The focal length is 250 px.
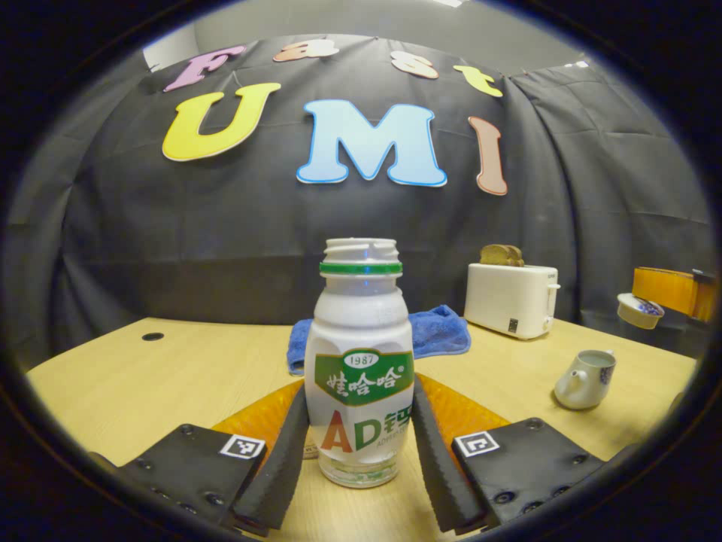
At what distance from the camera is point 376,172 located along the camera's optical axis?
572 mm

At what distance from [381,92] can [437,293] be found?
0.72 meters

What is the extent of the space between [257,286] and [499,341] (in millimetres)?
577

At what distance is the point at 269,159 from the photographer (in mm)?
533

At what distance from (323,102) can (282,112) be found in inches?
4.84

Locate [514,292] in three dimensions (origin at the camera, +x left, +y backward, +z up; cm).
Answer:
(-34.7, -47.2, -5.3)

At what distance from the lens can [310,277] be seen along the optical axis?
56.4 centimetres

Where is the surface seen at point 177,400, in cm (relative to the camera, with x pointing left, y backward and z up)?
(25.4, -21.4, -20.2)

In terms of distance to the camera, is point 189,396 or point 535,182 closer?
point 189,396

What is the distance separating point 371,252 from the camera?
0.10 m

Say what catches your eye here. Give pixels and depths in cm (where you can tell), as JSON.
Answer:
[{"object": "folded blue towel", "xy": [438, 335], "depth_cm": 44.5}, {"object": "teapot", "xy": [582, 379]}, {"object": "white toaster", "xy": [511, 299], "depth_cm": 47.8}, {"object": "wooden tabletop", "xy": [174, 376]}, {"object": "water bottle", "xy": [359, 361]}]

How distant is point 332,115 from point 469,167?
0.44 meters

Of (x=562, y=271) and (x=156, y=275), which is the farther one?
(x=562, y=271)

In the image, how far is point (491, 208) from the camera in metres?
0.64

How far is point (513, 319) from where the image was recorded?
471 mm

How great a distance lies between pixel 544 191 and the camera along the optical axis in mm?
680

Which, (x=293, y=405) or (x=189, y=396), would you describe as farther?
(x=189, y=396)

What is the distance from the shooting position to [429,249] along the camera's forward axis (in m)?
0.61
